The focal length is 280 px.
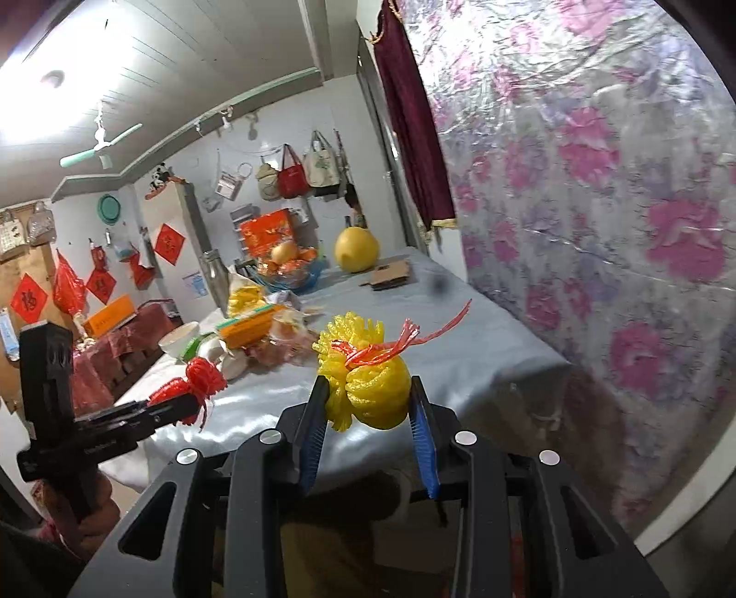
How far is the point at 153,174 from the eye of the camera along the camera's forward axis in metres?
1.975

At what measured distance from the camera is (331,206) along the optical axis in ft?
8.450

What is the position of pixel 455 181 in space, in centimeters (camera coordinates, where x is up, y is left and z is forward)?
(37.8, -24.4, 72.5)

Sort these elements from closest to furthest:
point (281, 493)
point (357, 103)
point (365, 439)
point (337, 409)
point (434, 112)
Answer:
point (281, 493) → point (337, 409) → point (365, 439) → point (434, 112) → point (357, 103)

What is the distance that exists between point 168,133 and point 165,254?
4.032ft

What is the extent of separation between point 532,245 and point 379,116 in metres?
2.222

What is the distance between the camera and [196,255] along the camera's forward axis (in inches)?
91.23

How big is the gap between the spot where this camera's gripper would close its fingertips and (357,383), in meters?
0.021

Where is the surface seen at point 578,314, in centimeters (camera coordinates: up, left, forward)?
(-0.3, -34.5, 37.6)

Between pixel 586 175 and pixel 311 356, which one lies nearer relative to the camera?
pixel 586 175

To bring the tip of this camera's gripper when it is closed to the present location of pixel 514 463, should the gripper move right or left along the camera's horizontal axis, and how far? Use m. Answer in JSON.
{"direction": "right", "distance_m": 0.044}

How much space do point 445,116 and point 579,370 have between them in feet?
2.258

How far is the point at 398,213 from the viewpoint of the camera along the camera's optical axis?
249.0cm

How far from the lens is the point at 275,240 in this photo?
7.519 feet

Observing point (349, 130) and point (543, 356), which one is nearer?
point (543, 356)

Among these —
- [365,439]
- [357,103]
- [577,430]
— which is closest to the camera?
[365,439]

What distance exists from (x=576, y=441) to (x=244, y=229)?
2.563m

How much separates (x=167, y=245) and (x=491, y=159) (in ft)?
9.458

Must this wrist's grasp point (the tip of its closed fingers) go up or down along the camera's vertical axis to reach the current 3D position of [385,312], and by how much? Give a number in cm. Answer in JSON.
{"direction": "up", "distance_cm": 3.8}

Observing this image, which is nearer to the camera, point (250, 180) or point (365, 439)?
point (365, 439)

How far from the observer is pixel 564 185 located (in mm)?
317

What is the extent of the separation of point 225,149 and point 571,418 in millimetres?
3217

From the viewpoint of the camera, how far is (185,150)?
2179 mm

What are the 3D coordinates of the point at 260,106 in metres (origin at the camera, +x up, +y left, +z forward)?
(2.026, 1.073, 2.072)

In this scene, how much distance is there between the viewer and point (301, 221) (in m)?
2.519

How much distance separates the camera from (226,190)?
7.887 feet

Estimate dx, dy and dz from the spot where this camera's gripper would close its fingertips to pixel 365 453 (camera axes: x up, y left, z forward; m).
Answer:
(-0.095, 0.005, 0.113)
